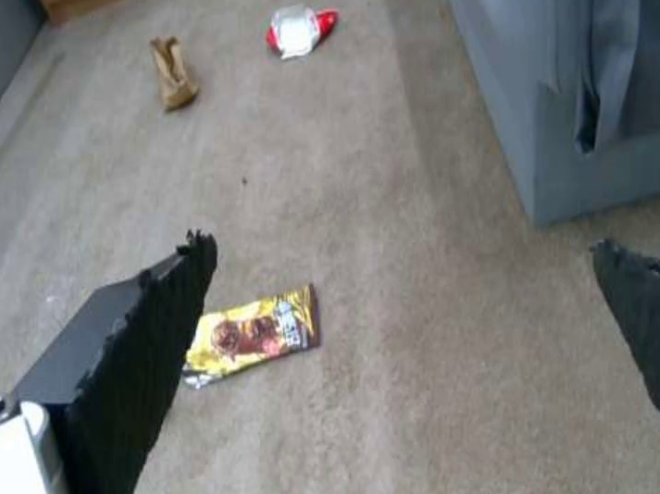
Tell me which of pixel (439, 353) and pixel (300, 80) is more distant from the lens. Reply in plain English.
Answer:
Of pixel (439, 353) and pixel (300, 80), the more remote from the camera is pixel (300, 80).
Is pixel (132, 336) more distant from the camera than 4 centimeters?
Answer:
Yes
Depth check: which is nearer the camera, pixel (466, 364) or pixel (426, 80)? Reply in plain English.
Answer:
Checking pixel (466, 364) against pixel (426, 80), the one with less depth is pixel (466, 364).
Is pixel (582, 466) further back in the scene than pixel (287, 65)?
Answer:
No
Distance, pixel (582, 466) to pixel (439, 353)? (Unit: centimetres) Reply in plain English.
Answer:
The direct distance between pixel (582, 466) and pixel (439, 353) works out to 16.7 centimeters.
